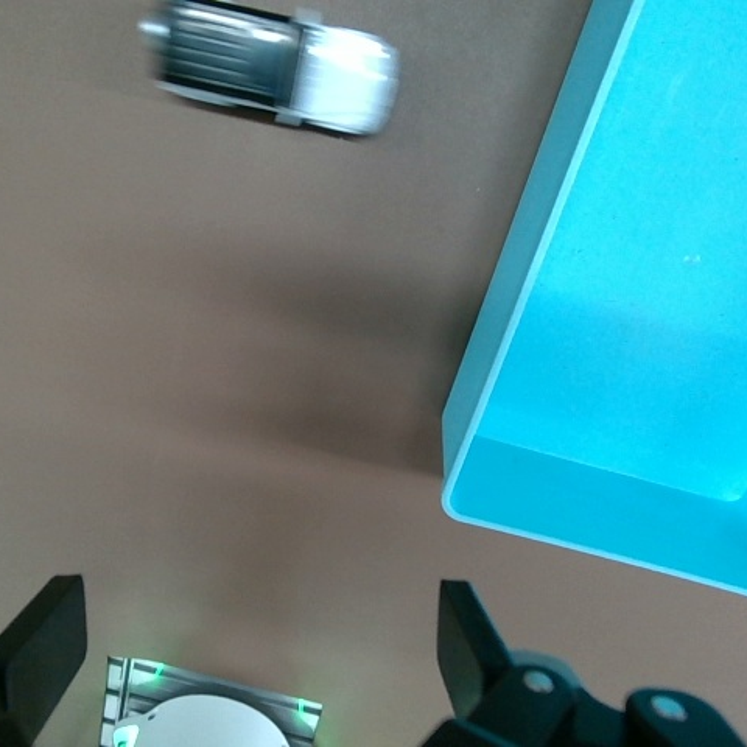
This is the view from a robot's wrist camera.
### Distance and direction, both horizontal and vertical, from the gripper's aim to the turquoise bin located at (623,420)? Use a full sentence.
In the plane at right angles to the fingers, the tool must move to align with the turquoise bin by 229 mm right and 1 mm up.

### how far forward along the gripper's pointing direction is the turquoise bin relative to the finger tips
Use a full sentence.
In the pointing direction, the distance still to close between the jaws and the turquoise bin is 244 mm.

